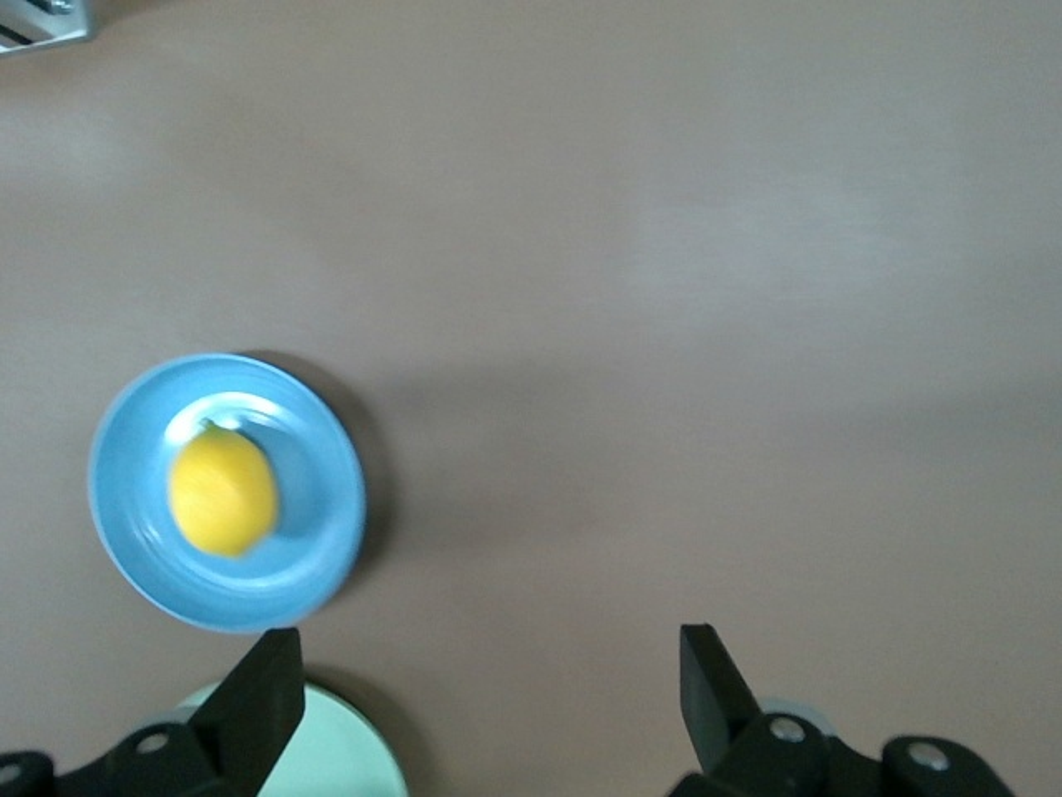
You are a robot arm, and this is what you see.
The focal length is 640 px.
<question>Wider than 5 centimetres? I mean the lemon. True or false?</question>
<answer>True.</answer>
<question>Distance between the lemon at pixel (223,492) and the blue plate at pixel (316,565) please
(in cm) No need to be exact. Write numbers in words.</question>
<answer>Nine centimetres.</answer>
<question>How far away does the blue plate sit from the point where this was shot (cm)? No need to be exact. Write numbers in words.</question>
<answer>Forty-four centimetres.</answer>
